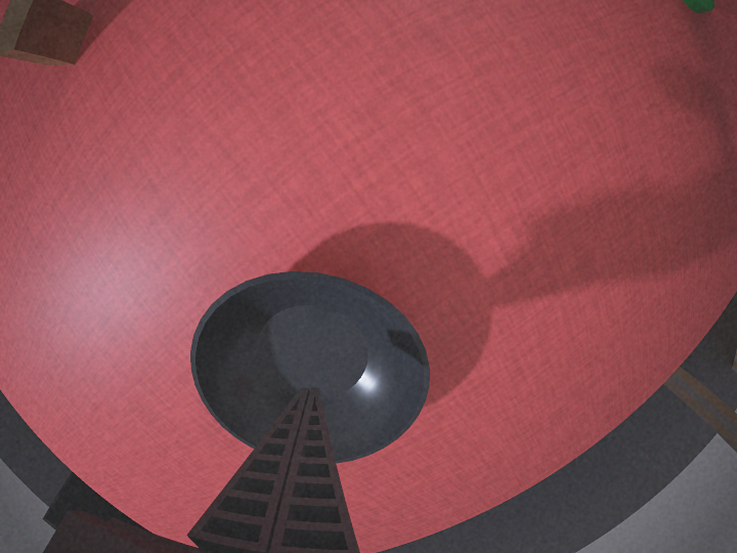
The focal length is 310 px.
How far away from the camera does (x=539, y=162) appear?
152mm

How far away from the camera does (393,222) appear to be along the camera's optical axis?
0.523 feet

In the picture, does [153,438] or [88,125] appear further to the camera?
[153,438]

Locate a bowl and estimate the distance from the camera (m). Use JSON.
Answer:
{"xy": [310, 349], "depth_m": 0.176}

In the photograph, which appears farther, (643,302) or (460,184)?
(643,302)

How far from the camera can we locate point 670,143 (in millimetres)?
149

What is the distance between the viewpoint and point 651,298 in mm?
191

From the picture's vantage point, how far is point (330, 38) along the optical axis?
0.412 ft

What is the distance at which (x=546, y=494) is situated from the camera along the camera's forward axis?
4.348 feet

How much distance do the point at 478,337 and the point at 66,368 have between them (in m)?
0.338

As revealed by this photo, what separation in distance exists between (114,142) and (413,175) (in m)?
0.176

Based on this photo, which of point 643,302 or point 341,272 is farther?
point 643,302

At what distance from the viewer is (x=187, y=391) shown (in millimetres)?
187

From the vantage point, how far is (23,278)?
0.487 ft

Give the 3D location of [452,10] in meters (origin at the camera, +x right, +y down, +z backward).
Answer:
(0.045, -0.143, -0.122)

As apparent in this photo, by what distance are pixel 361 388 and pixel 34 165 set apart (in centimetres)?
28.7

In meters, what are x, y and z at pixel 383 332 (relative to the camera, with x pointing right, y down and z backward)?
(0.008, 0.029, -0.164)

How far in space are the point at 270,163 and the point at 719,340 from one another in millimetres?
2656
